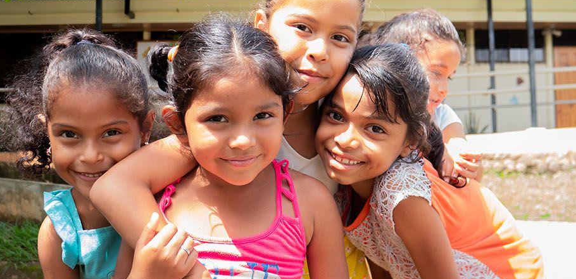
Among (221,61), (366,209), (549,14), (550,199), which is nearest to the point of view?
(221,61)

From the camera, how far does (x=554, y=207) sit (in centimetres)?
661

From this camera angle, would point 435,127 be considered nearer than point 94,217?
No

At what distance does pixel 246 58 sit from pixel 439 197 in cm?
76

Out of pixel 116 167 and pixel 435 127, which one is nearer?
pixel 116 167

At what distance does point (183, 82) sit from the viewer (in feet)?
4.70

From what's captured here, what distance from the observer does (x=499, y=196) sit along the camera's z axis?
6828 millimetres

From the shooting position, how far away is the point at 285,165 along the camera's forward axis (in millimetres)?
1564

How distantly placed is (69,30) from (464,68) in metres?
10.4

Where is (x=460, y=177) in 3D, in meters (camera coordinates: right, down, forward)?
(0.52, 0.11, 1.90)

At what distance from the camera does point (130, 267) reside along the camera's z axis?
143cm

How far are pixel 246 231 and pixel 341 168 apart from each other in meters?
0.30

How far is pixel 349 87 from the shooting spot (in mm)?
1632

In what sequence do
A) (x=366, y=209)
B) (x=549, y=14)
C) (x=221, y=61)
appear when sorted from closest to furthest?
1. (x=221, y=61)
2. (x=366, y=209)
3. (x=549, y=14)

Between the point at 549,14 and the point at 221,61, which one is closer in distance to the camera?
the point at 221,61

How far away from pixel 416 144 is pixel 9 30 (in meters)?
9.91

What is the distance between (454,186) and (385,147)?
1.30 ft

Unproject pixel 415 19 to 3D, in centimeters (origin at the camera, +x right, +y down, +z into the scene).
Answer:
(45, -42, 224)

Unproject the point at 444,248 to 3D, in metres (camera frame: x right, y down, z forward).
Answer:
(0.41, 0.28, 1.64)

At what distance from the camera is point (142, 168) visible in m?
1.45

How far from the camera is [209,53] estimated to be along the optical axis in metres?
1.42

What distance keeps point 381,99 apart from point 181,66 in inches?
19.6

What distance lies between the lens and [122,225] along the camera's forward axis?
4.41 feet
